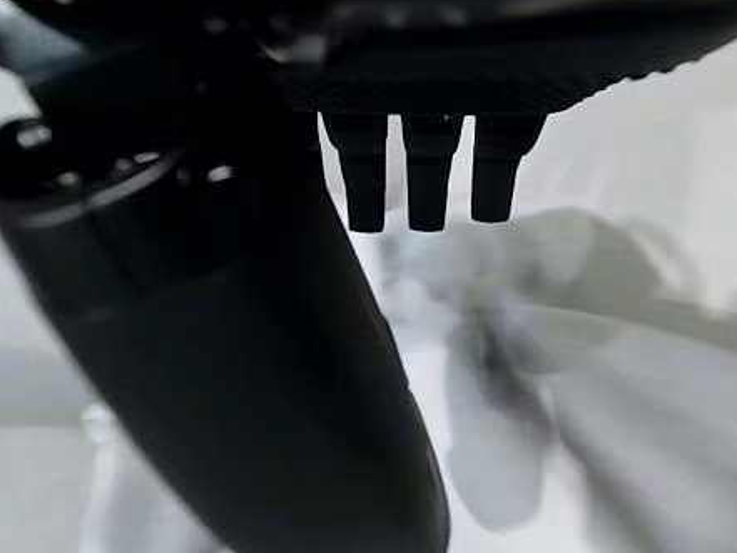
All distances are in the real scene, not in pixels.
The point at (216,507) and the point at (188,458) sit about 0.01 m from each other.
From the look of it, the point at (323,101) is 0.07 m from the camera.
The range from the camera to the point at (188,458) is 0.07 m.
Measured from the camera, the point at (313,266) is 0.06 m away.
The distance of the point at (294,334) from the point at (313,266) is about 0.01 m.
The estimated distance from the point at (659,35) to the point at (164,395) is 0.07 m.
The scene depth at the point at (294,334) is 0.06 m.
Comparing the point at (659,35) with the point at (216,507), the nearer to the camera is the point at (659,35).
